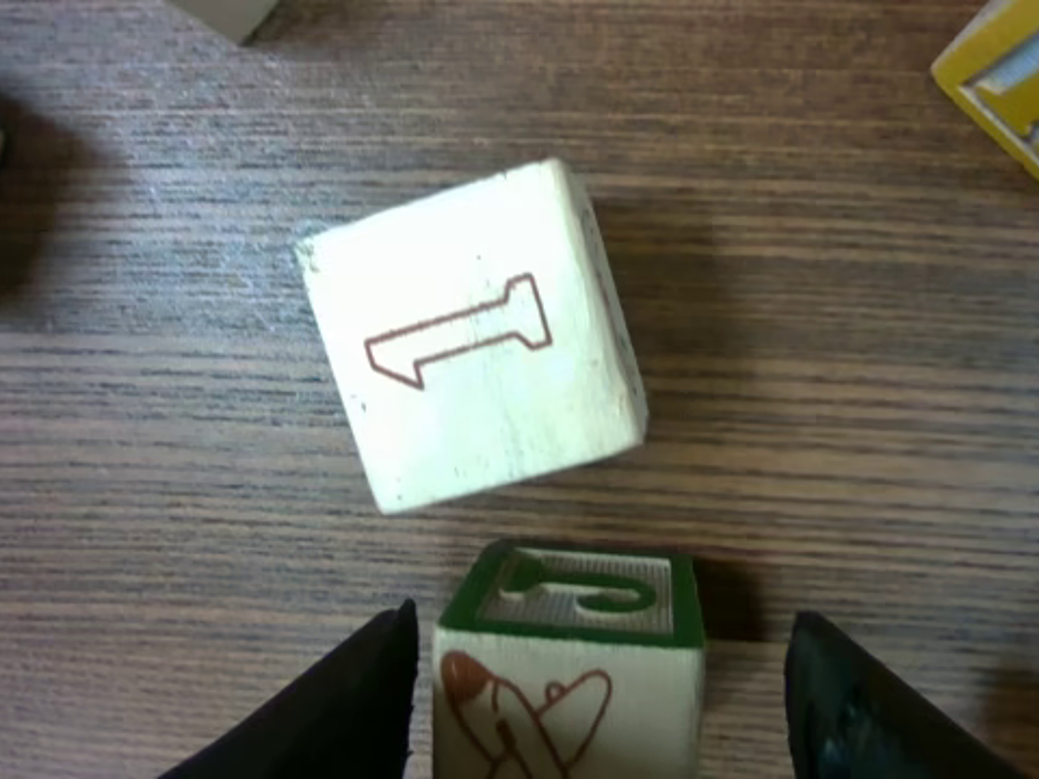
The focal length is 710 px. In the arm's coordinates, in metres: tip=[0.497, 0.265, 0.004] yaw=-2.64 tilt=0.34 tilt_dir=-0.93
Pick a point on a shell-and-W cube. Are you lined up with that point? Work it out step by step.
Shell-and-W cube: pixel (572, 626)
Where the gripper would land: (600, 645)
Gap right in the image ~ -0.002 m
Gap up in the image ~ 0.009 m
Image right, in the arm's axes = (cos(yaw), sin(yaw)) = (cos(-2.64), sin(-2.64)) = (-0.877, -0.481)
Image up, in the arm's axes = (-sin(yaw), cos(yaw)) = (0.481, -0.877)
Move = gap right * image right + gap up * image up = -0.002 * (-0.877, -0.481) + 0.009 * (0.481, -0.877) = (0.006, -0.007) m
Target = tip + move = (0.497, 0.265) + (0.006, -0.007) = (0.503, 0.258) m
Distance to move = sqrt(0.006**2 + (-0.007)**2) = 0.009 m
Lined up (within 0.02 m)? 0.009 < 0.02, so yes
